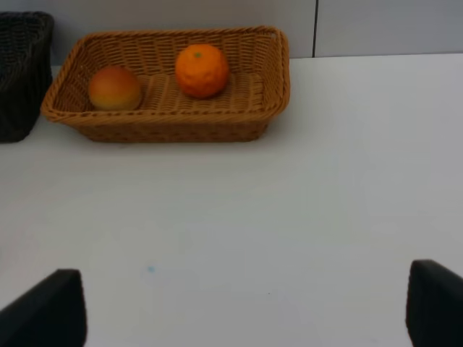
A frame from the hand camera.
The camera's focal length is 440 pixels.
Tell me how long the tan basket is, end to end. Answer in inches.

~11.3 inches.

